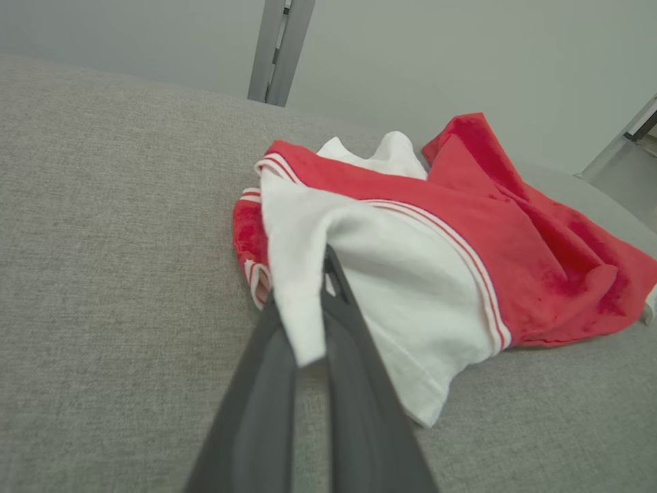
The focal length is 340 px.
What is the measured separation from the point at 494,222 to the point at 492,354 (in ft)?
0.272

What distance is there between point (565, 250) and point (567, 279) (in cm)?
2.4

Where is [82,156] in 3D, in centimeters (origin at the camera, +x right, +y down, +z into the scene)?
(-14.6, -5.3, 18.2)

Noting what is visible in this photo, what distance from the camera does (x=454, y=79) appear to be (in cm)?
69.8

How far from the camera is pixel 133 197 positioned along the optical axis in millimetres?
175

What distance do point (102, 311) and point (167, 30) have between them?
0.539m

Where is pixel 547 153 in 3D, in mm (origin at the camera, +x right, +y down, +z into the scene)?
(601, -258, 945)

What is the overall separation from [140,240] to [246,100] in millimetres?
229

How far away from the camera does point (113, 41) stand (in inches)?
18.72

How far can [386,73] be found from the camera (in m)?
0.647

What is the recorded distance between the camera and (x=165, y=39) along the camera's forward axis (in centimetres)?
49.6

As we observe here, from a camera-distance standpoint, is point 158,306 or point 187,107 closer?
point 158,306

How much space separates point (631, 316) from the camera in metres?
0.244

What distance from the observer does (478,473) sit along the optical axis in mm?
148

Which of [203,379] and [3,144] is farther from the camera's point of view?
[3,144]

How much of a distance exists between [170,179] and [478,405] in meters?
0.208

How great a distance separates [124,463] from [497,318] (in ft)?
0.549

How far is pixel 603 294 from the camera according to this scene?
0.228m

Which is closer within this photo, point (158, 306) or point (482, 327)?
point (158, 306)

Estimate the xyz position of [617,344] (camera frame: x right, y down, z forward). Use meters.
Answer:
(0.205, 0.069, 0.248)

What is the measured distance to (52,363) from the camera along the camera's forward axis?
4.43 inches

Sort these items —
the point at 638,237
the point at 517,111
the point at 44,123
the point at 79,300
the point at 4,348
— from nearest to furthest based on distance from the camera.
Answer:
1. the point at 4,348
2. the point at 79,300
3. the point at 44,123
4. the point at 638,237
5. the point at 517,111

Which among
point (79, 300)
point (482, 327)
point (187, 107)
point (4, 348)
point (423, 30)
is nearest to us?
point (4, 348)
